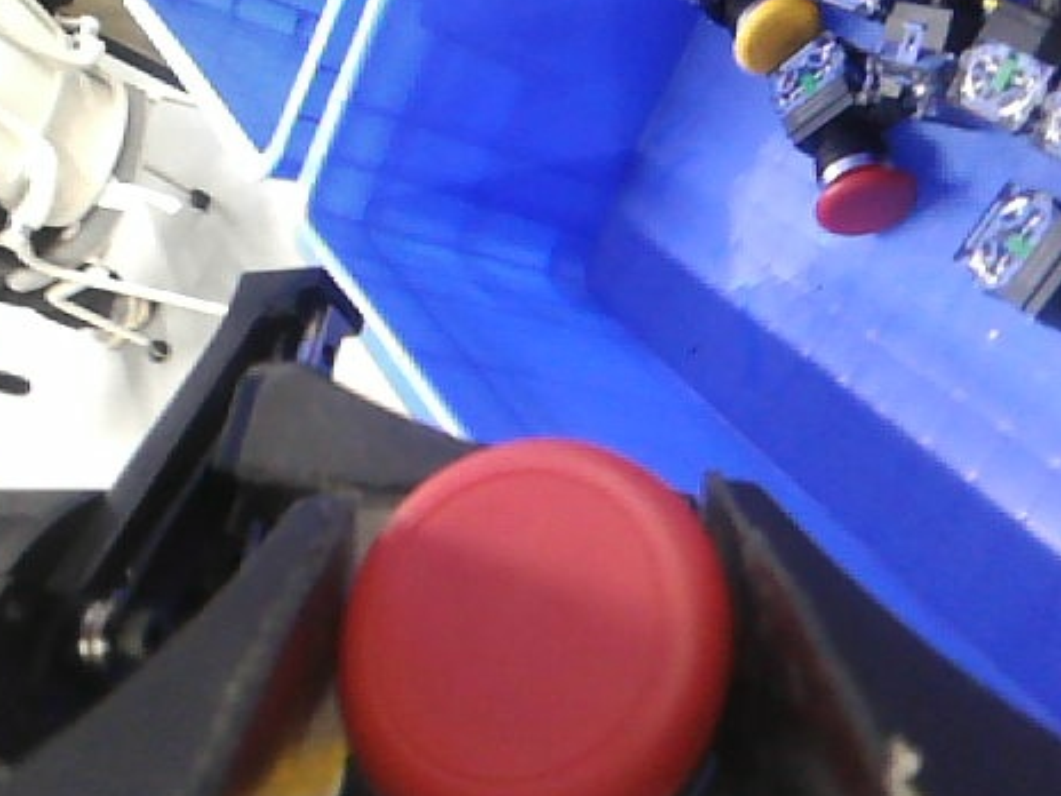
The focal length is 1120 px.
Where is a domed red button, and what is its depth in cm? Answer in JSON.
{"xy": [540, 632], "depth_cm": 9.6}
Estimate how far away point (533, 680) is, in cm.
9.4
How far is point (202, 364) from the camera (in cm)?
19.9
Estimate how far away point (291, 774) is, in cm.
8.6
